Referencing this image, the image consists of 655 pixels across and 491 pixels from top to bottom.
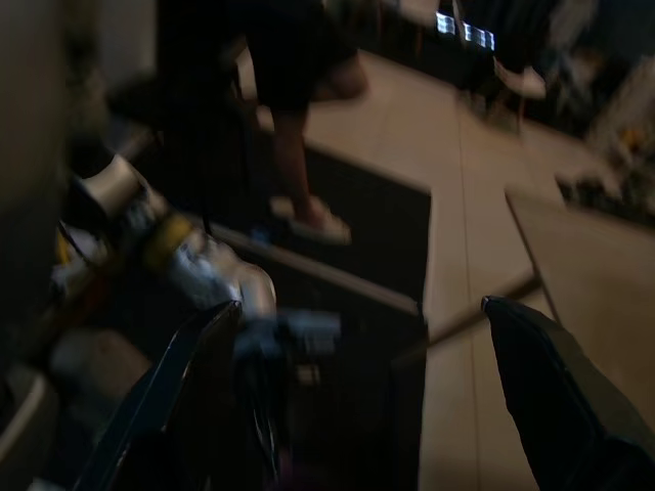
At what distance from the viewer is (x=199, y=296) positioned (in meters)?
0.399

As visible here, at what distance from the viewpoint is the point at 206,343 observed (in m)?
0.086

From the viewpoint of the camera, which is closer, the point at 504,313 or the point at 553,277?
the point at 504,313

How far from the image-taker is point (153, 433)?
0.065m

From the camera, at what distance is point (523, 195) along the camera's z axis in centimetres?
86.9

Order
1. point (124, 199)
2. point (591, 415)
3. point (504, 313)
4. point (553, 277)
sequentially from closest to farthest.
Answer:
point (591, 415) < point (504, 313) < point (124, 199) < point (553, 277)

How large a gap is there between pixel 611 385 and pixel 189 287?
374 millimetres

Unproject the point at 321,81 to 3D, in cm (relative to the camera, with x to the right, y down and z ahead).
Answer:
(-1.7, -41.8, 109.1)

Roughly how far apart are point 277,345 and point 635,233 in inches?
35.53

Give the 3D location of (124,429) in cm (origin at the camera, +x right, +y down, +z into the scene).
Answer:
(-3.3, 3.0, 6.7)

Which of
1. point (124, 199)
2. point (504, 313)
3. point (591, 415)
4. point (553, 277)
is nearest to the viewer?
point (591, 415)

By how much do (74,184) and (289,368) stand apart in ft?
0.763

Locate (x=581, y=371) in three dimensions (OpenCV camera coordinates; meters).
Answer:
(0.046, 0.024, 0.074)

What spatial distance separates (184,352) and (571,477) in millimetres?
73

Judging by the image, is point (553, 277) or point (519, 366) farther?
point (553, 277)

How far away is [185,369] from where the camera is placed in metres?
0.076

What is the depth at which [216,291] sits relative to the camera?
0.394 metres

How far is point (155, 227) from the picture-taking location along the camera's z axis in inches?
15.43

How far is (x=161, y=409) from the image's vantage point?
0.068 metres

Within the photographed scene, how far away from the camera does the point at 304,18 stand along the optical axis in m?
0.942

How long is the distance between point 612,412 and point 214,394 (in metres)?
0.072
